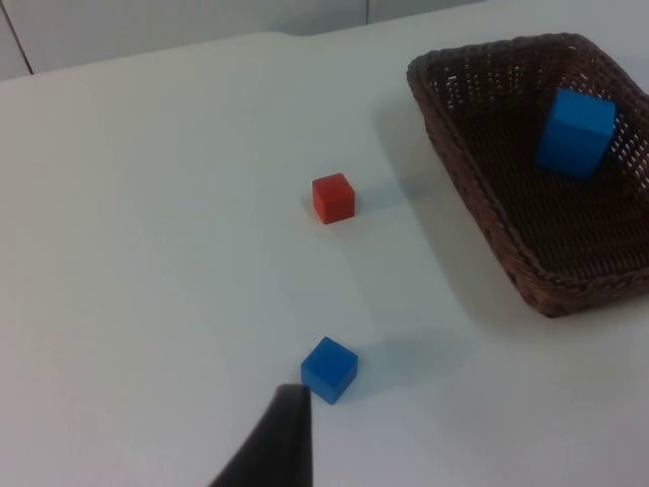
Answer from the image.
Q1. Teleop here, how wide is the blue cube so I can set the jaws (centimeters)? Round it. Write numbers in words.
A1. five centimetres

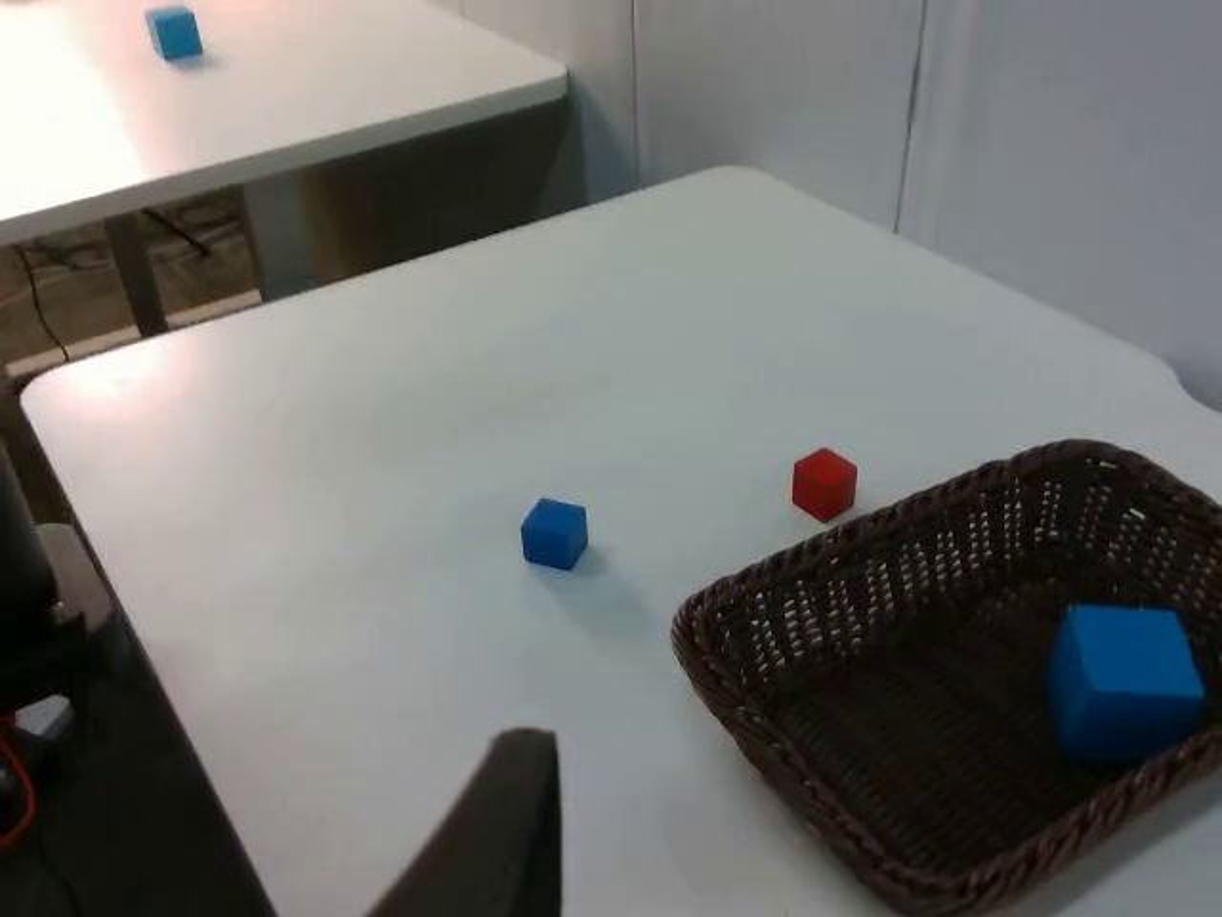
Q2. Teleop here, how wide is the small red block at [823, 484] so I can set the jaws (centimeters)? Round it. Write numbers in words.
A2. four centimetres

